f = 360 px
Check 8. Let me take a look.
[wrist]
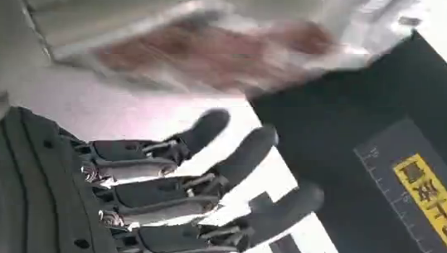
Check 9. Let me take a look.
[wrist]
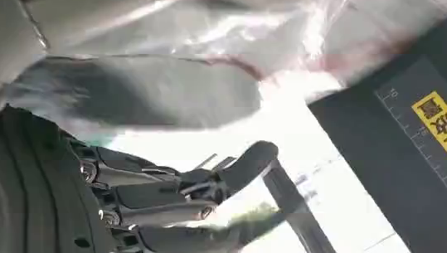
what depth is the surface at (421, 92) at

0.275 meters.

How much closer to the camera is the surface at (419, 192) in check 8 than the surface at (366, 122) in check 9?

0.049 meters.

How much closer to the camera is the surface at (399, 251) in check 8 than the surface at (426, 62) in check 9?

0.041 meters.

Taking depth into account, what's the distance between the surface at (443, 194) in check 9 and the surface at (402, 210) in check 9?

0.031 meters.

